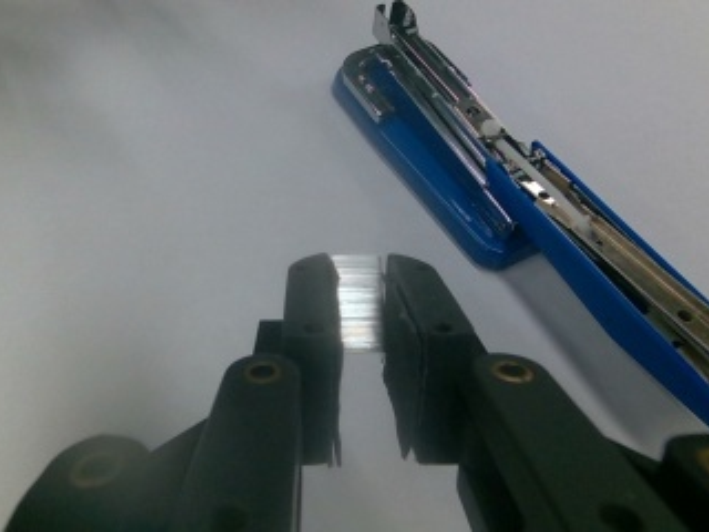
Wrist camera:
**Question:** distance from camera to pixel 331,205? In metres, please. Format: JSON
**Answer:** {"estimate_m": 0.213}

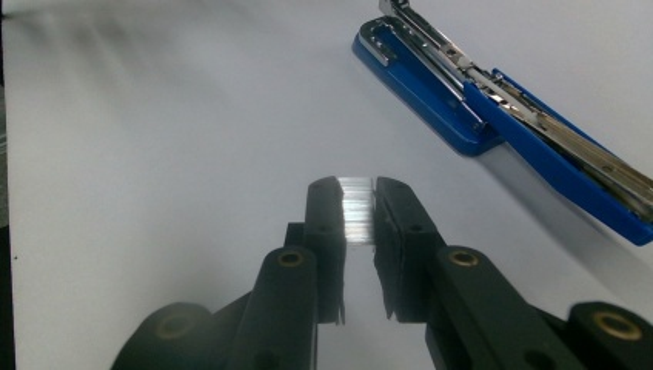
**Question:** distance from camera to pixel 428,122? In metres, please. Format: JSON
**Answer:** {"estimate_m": 0.217}

